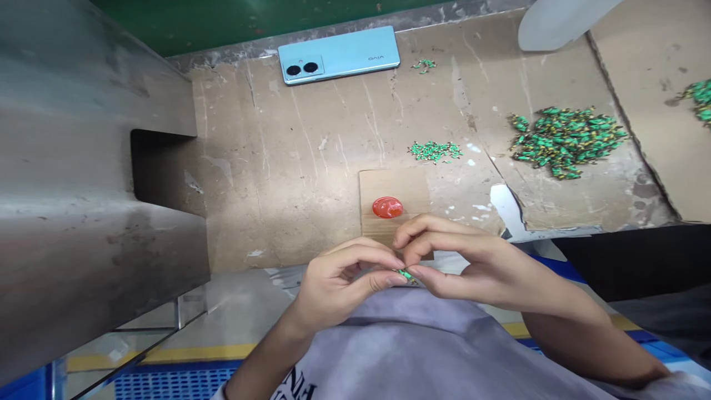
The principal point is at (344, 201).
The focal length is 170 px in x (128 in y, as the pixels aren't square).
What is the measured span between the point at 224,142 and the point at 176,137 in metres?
0.082

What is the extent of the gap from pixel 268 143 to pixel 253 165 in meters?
0.048

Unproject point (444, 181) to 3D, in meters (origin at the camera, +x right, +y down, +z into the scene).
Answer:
(0.134, -0.035, 0.232)

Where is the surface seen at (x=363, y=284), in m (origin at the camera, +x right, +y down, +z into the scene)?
(0.017, 0.096, 0.152)

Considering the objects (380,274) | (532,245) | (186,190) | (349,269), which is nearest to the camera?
(380,274)

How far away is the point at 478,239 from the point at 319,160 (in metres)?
0.211

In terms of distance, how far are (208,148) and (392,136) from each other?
0.270m

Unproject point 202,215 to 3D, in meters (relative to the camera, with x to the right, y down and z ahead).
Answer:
(-0.213, 0.027, 0.260)

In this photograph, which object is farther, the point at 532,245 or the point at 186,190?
the point at 532,245

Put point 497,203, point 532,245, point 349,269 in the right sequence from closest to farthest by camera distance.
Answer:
point 349,269
point 497,203
point 532,245

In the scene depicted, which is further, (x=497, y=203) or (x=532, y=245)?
(x=532, y=245)

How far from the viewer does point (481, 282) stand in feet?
0.426

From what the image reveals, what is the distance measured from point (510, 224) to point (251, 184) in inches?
14.13

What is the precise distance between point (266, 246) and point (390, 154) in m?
0.244

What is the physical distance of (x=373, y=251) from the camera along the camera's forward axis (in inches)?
5.81

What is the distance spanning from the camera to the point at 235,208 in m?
0.253

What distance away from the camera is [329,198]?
0.243 meters

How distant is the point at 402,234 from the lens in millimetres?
165

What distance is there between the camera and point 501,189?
22.7 centimetres

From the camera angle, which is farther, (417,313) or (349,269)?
(417,313)

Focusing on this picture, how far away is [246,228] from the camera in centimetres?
25.0

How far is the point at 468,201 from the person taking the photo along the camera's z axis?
0.228m

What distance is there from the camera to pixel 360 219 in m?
0.236
